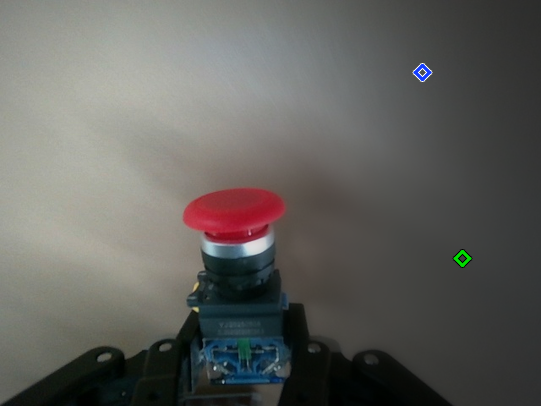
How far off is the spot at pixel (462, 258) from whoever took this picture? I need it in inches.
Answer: 7.6 inches.
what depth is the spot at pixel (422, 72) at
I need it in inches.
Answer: 6.7 inches.
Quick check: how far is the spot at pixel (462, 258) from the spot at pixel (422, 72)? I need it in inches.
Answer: 4.3 inches.
